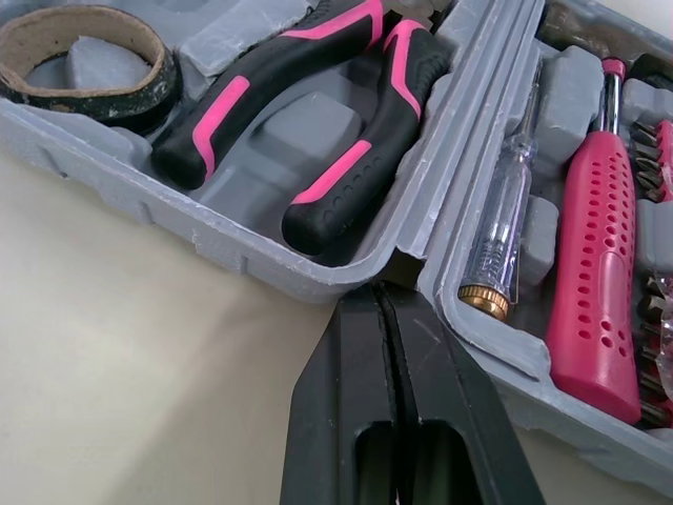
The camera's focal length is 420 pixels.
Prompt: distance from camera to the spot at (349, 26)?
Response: 0.128 m

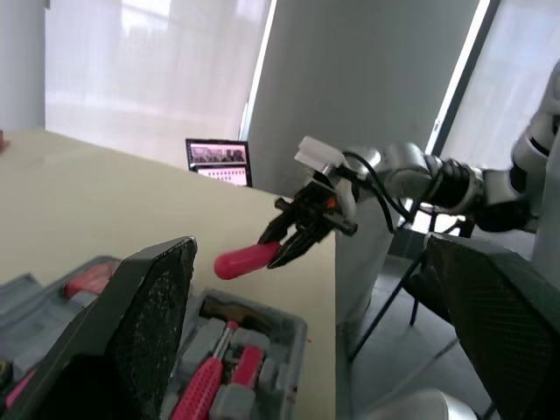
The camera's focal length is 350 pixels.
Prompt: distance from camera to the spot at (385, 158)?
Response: 0.429 m

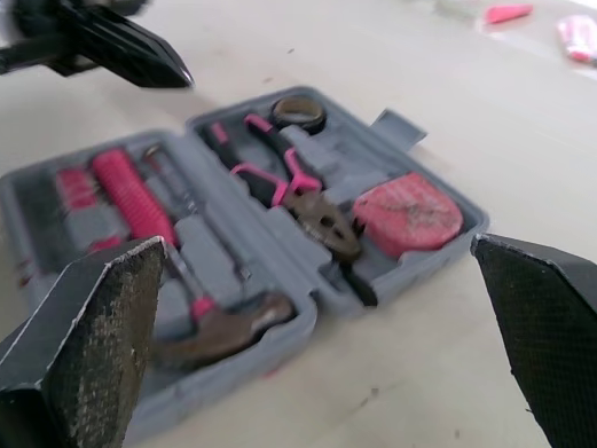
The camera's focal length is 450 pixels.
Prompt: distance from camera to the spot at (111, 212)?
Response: 0.262 m

